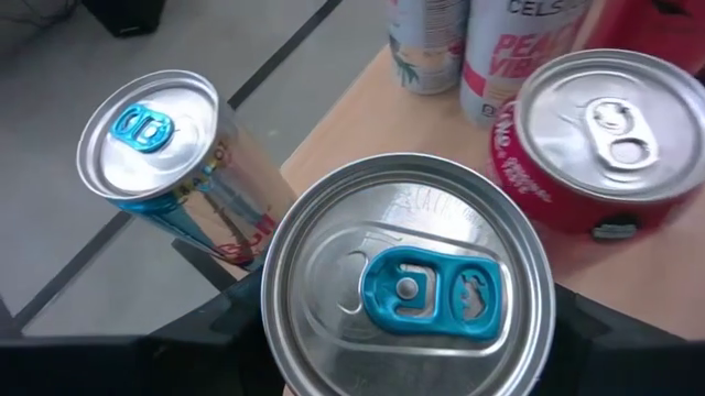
Work out how far pixel (372, 272) is from pixel (195, 142). (Unit: centimetres)
About 8.0 cm apart.

For the log: distance between pixel (72, 173) and pixel (644, 222), in centimetres?
Roughly 211.1 cm.

Checking: how far is pixel (195, 142) from my camera right now, in centimetres?
I'd estimate 11.6 cm.

What's the z-distance of pixel (72, 173) from the camera, in centimetres?
Its depth is about 166.0 cm.

